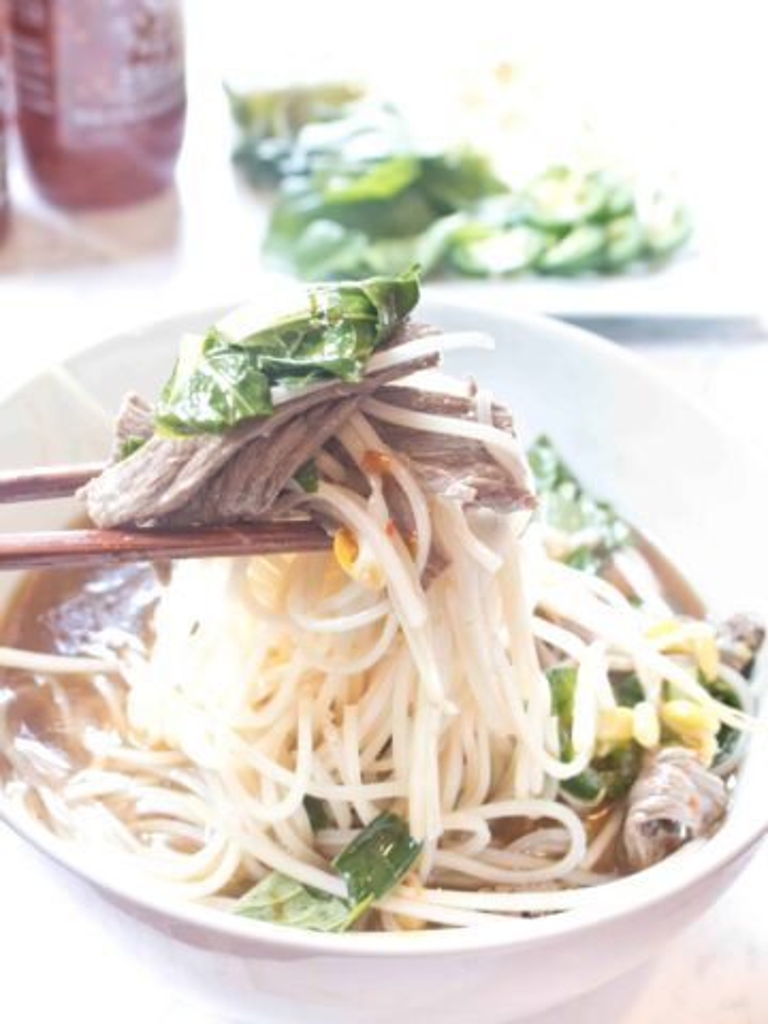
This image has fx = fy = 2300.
The length of the green herb leaf at pixel column 282, row 355 is about 62 millimetres.
Seen from the camera, the sliced beef at pixel column 208, row 455 lies at a depth of 491 millimetres.
A grasp on the sliced beef at pixel column 208, row 455 requires a jaw opening of about 35 millimetres.
The distance from the green herb leaf at pixel column 282, row 355 to the sliced beef at pixel column 208, row 455 is 27 millimetres.
The range from the camera to the green herb leaf at pixel column 282, row 355 is 493 millimetres.
